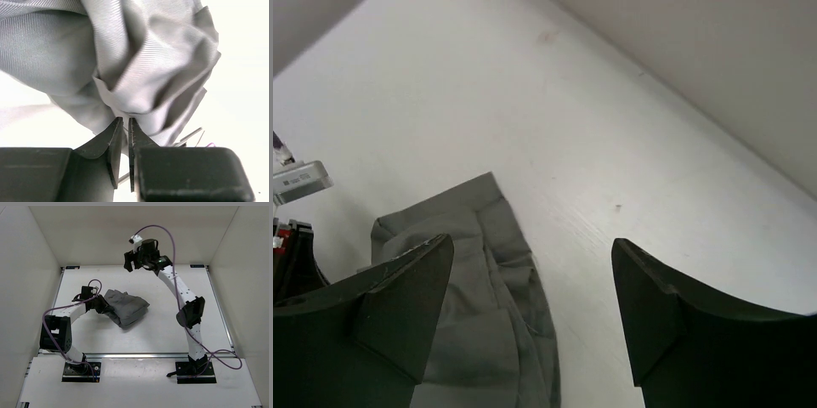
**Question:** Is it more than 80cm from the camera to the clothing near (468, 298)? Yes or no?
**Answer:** No.

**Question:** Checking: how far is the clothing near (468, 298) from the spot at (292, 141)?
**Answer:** 35.3cm.

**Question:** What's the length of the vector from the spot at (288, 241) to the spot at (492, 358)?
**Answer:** 22.4cm.

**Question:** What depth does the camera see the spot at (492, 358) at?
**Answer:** 35.2cm.

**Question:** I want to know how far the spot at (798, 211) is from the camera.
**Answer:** 40.5cm.

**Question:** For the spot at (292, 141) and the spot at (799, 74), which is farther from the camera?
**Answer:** The spot at (292, 141).

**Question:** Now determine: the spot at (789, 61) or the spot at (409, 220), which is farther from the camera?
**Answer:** The spot at (409, 220).

